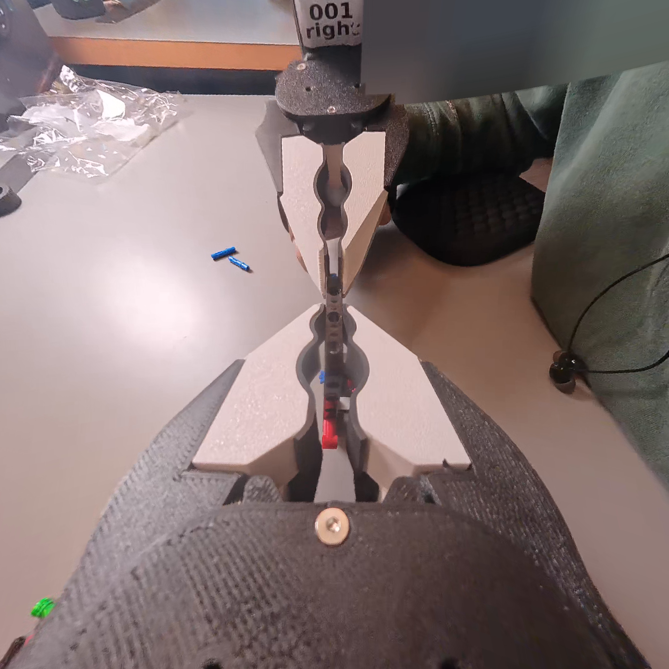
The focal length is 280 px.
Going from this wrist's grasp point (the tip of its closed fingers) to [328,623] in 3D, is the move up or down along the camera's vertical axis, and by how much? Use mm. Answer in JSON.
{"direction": "down", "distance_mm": 56}

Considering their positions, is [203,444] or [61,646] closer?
[61,646]

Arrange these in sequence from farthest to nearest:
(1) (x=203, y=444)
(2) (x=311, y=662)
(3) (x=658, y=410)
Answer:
(3) (x=658, y=410), (1) (x=203, y=444), (2) (x=311, y=662)

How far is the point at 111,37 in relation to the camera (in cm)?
44.5

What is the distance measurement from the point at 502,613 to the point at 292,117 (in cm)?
22.5

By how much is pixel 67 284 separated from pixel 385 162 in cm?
28.4

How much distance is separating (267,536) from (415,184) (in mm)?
355

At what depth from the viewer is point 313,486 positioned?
6.60 inches

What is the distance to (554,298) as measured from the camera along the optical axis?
0.230 m

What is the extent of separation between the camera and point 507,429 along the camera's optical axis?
190 millimetres

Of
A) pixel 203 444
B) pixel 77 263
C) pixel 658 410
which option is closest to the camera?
pixel 203 444

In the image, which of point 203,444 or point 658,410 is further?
point 658,410

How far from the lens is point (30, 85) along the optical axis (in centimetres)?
39.6

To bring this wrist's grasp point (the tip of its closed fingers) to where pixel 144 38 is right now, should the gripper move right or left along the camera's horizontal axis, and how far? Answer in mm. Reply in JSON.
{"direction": "left", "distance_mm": 303}

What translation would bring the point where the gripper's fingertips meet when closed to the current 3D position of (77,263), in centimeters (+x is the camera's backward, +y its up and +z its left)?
(-11.0, 5.2, 24.0)

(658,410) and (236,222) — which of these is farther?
(236,222)

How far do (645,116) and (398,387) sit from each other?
9.52 inches

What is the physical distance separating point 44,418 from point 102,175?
30.9 cm

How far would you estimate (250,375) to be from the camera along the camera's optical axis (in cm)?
9.0

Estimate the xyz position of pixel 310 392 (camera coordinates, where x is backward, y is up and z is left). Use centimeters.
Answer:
(-8.4, -1.8, 0.7)

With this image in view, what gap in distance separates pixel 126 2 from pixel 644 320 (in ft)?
3.414

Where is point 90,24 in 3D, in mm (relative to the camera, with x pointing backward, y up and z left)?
(-490, 541, 427)

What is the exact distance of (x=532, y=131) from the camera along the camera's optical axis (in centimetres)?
29.3

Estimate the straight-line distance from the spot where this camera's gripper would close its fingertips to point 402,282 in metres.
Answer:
0.133

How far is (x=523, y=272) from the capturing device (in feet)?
0.902

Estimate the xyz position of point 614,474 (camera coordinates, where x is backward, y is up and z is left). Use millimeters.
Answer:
(-177, -88, -176)

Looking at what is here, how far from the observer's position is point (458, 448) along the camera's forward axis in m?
0.068
